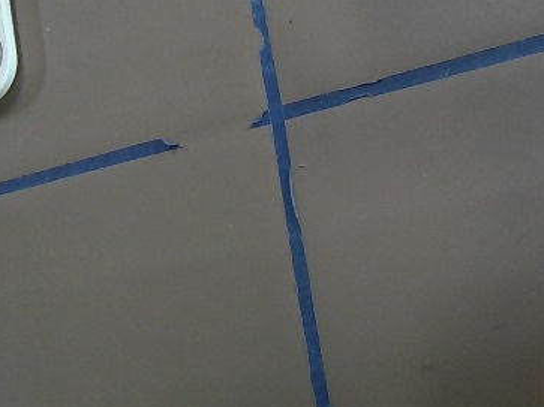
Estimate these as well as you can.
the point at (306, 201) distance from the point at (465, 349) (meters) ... 0.13
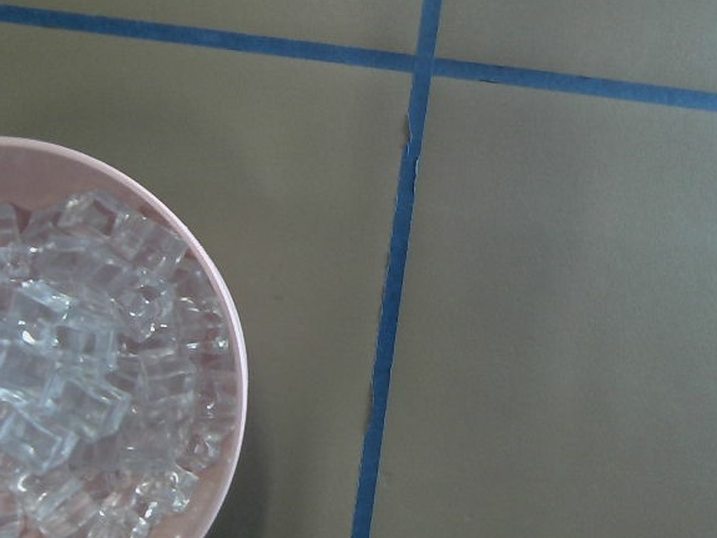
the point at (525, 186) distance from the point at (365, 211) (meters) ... 0.09
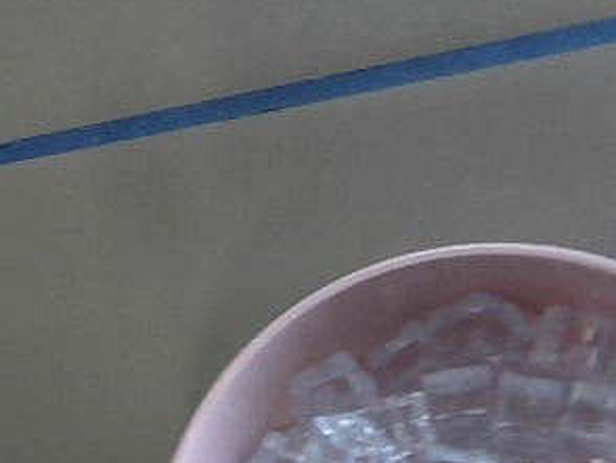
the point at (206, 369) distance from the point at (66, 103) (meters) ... 0.13
